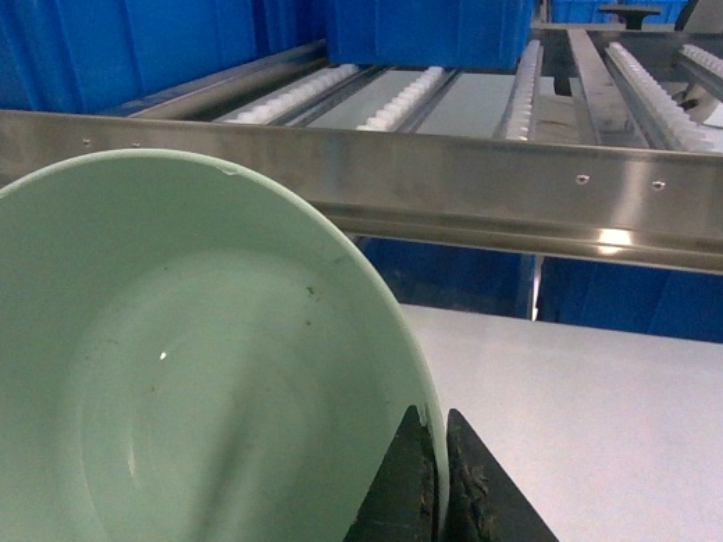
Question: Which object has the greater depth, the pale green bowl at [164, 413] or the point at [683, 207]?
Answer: The point at [683, 207].

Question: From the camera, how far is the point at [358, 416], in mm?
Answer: 126 millimetres.

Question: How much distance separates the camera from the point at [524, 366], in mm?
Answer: 509 millimetres.

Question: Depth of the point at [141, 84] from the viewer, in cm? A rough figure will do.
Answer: 68 centimetres.

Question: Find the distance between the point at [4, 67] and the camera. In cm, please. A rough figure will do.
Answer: 57 centimetres.

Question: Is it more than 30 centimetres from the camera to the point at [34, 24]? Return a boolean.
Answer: True

